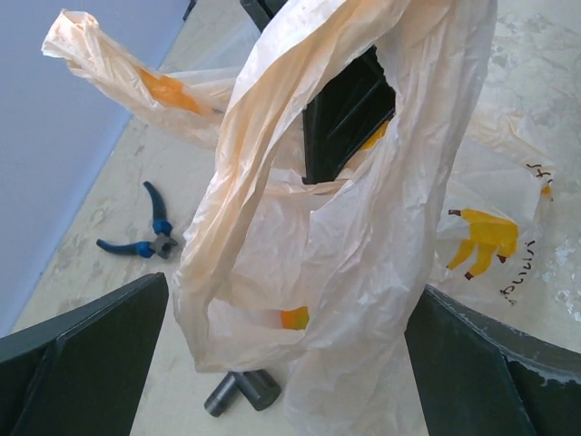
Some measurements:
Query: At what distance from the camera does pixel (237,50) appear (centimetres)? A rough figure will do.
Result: 68 cm
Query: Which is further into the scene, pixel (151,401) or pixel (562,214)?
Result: Pixel (151,401)
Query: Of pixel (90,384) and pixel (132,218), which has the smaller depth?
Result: Pixel (90,384)
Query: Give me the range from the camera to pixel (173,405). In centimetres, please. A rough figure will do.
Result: 41 cm
